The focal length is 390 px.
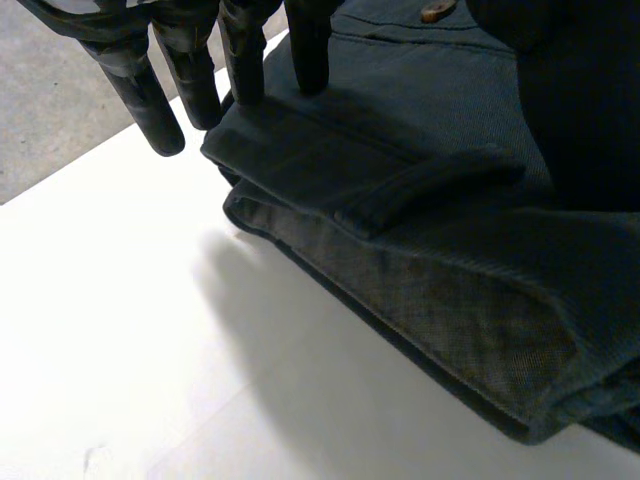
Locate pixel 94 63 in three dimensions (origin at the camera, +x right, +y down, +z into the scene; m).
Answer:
(-0.301, -0.239, 0.517)

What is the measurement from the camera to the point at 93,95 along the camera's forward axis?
529mm

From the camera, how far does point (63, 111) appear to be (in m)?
0.517

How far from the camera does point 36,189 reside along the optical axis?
476mm

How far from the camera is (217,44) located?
0.586 metres

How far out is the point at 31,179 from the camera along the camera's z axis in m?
0.524

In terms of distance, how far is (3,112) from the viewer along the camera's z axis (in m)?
0.484

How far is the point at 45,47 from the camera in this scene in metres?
0.485

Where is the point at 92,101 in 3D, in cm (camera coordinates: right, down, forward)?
(-31.1, -19.4, 53.0)

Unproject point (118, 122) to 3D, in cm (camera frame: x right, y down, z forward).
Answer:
(-28.9, -17.3, 55.6)

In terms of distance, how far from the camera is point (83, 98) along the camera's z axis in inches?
20.63

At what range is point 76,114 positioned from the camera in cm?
52.6
